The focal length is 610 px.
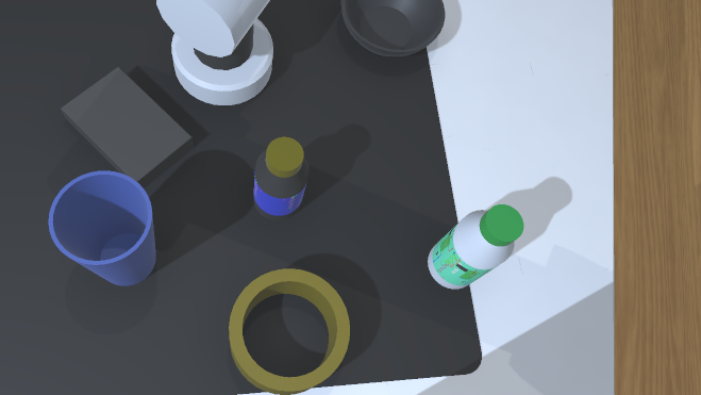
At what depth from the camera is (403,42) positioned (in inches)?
25.89

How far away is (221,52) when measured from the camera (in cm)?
51.4

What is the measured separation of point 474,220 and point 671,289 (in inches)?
53.69

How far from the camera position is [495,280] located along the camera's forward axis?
58.2 centimetres

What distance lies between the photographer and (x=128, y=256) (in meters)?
0.420

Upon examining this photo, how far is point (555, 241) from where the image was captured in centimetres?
60.8

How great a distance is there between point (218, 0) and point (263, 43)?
0.123m

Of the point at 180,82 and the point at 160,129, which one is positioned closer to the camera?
the point at 160,129

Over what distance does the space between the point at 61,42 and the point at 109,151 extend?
14.6 centimetres

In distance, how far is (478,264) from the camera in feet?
1.623

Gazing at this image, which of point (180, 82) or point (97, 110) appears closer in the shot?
point (97, 110)

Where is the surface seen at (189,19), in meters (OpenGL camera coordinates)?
(-0.132, 0.146, -0.494)

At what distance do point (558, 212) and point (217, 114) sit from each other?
1.159 ft

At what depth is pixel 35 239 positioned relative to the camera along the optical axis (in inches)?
20.46

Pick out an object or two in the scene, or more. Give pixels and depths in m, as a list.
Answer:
- bottle (280, 179): 0.491 m

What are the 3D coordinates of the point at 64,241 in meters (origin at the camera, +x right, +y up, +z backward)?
(-0.208, -0.032, -0.431)

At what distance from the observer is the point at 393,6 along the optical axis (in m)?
0.671
